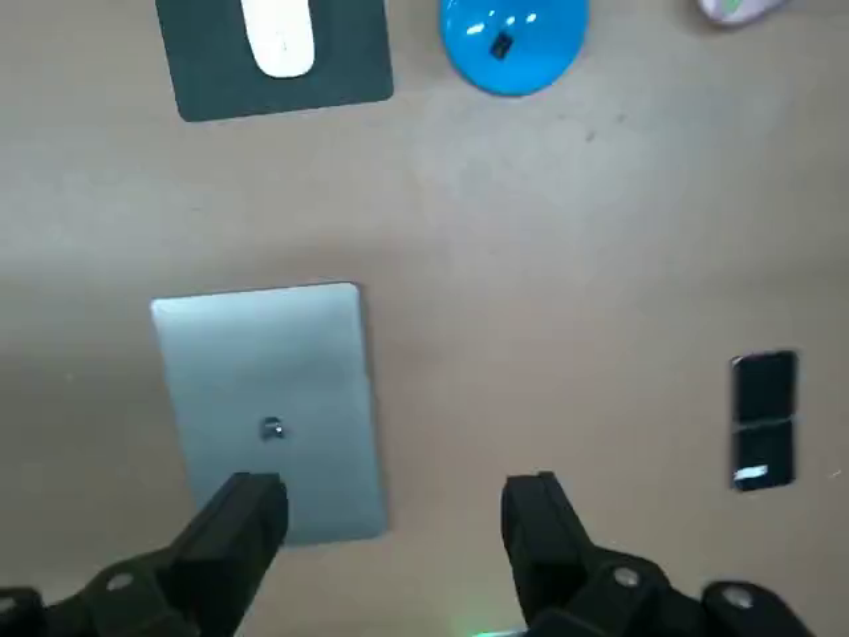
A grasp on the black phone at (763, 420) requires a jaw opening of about 7.2 cm.
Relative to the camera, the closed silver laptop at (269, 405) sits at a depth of 55.0 cm.
